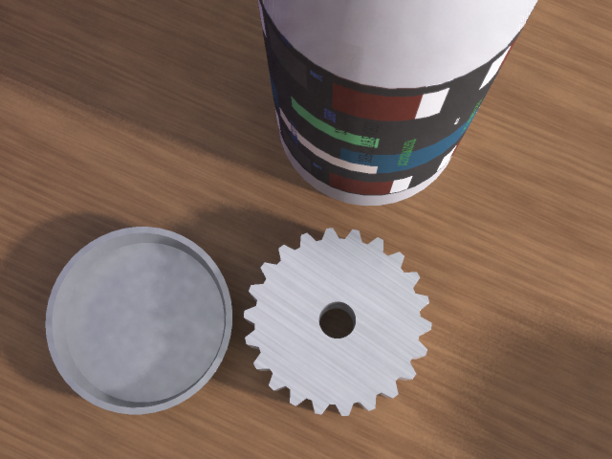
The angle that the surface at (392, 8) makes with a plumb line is 26°.
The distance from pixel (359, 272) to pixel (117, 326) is 0.081 meters.
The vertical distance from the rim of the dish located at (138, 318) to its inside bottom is 0.009 meters.
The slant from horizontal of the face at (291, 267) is 0°.
